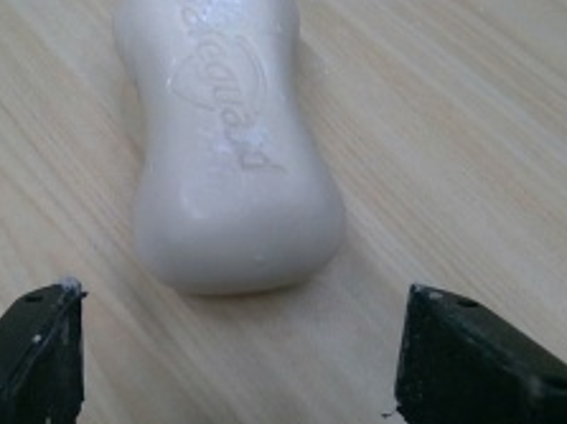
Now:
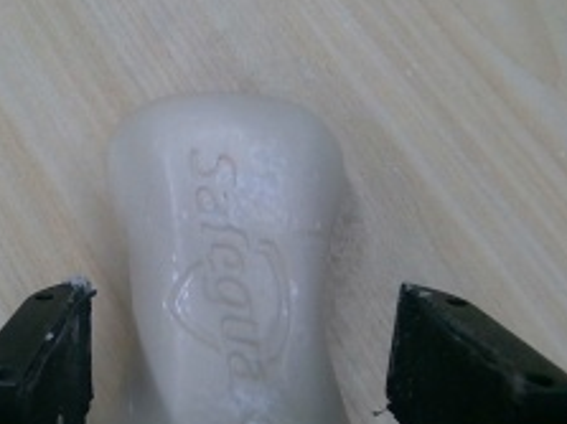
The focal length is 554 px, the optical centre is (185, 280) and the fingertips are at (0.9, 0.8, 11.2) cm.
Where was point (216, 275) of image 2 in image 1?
[205, 62]
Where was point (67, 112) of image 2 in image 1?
[76, 22]
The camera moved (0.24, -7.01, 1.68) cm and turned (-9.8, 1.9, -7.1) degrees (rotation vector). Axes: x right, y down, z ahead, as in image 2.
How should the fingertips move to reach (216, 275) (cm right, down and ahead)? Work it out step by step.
Match in image 1: (205, 62)
Lens distortion: small
Without the rotation = (205, 62) rotated by (9.8, -1.9, 7.1) degrees = (223, -52)
Shift in y = -52 - 275 = -327 px
Pixels from centre = -52 - 280 = -332 px
Depth = (focal length * move down - pixels from centre * move ahead) / shift = (554 * (-7.01) - (-332) * 1.68) / (-327) = (-3883.54 - (-557.76)) / (-327) = -3325.78 / (-327) = 10.2 cm
Right of the camera = (x - centre x) * depth / focal length = (216 - 185) * 10.2 / 554 = 0.6 cm
Down from the camera = (y - centre y) * depth / focal length = (275 - 280) * 10.2 / 554 = -0.1 cm
From the fingertips = (right, down, depth) - fingertips = (0.6, -0.1, 10.2) - (0.9, 0.8, 11.2) = (-0.3, -0.9, -1.0) cm
Between the fingers? maybe
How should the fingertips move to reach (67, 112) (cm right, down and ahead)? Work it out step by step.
Match in image 1: (76, 22)
Lens distortion: small
Without the rotation = (76, 22) rotated by (9.8, -1.9, 7.1) degrees = (87, -121)
Shift in y = -121 - 112 = -233 px
Pixels from centre = -121 - 280 = -401 px
Depth = (focal length * move down - pixels from centre * move ahead) / shift = (554 * (-7.01) - (-401) * 1.68) / (-233) = (-3883.54 - (-673.68)) / (-233) = -3209.86 / (-233) = 13.8 cm
Right of the camera = (x - centre x) * depth / focal length = (67 - 185) * 13.8 / 554 = -2.9 cm
Down from the camera = (y - centre y) * depth / focal length = (112 - 280) * 13.8 / 554 = -4.2 cm
From the fingertips = (right, down, depth) - fingertips = (-2.9, -4.2, 13.8) - (0.9, 0.8, 11.2) = (-3.8, -5.0, 2.6) cm
Between the fingers? no
